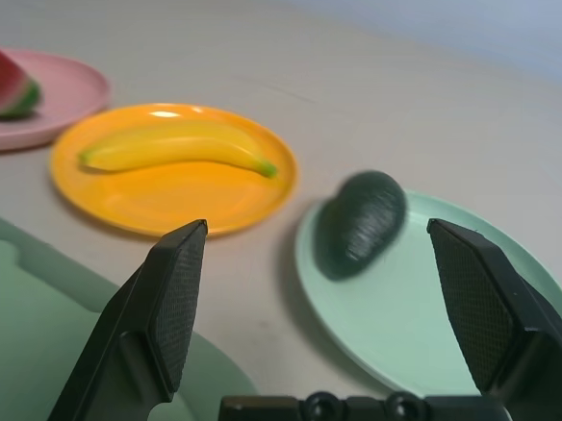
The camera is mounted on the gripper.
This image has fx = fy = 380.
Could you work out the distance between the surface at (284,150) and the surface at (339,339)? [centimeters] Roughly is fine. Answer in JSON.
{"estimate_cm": 19}

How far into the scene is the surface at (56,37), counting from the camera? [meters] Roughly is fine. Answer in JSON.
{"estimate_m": 0.53}

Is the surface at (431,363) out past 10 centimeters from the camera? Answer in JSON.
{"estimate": true}

